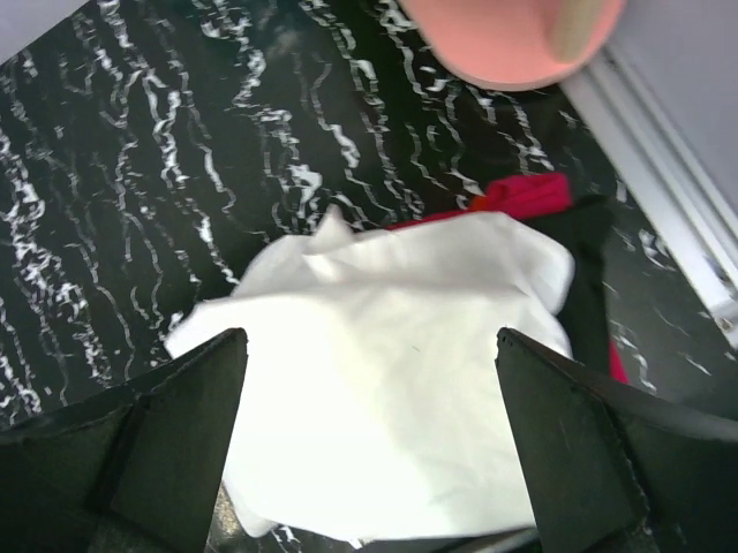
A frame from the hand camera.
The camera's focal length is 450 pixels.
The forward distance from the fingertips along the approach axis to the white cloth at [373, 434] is 29 millimeters.
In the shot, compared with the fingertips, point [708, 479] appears lower.
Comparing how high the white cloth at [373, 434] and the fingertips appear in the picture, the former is lower.
